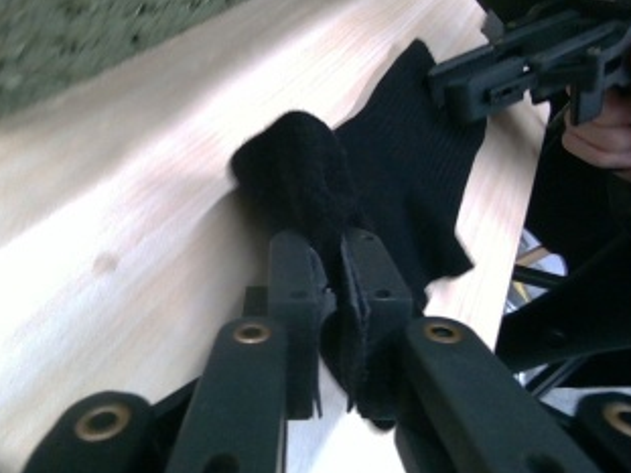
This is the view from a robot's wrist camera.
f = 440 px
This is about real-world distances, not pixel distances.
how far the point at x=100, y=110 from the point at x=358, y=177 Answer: roughly 0.106 m
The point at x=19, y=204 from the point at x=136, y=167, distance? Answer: roughly 0.036 m
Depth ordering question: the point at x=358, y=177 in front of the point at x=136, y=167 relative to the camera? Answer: no
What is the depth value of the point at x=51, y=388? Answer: roughly 0.100 m
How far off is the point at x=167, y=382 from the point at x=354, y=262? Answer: roughly 0.065 m
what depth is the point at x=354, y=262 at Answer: roughly 0.091 m
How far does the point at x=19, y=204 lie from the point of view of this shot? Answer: roughly 0.110 m
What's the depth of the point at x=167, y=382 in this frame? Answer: roughly 0.118 m
